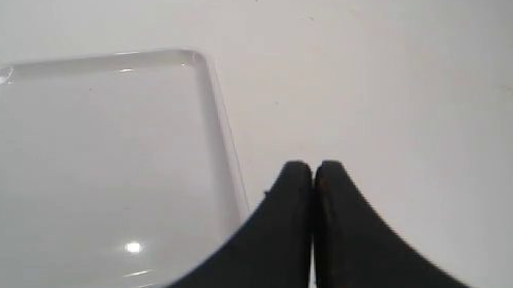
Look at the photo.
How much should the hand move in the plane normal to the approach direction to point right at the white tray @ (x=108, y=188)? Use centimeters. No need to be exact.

Left by 13 centimeters, then down by 12 centimeters.

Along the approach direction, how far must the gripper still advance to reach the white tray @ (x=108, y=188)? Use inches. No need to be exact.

8 inches.

